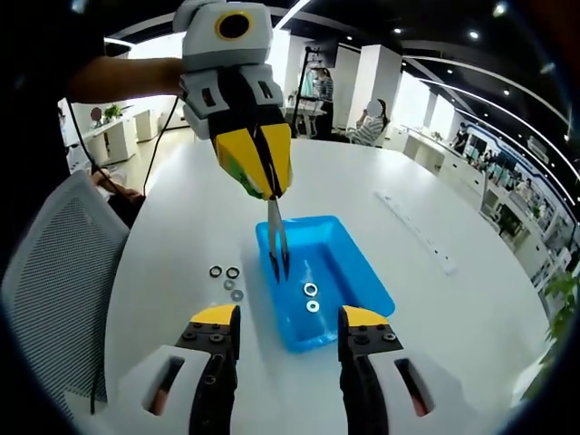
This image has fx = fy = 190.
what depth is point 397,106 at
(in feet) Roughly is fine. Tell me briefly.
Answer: Maybe 12 ft.
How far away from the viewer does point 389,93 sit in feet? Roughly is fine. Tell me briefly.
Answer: Estimated at 11 ft.
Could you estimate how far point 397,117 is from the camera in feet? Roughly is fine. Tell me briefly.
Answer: Estimated at 12 ft.
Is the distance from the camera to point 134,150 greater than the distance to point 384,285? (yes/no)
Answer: Yes
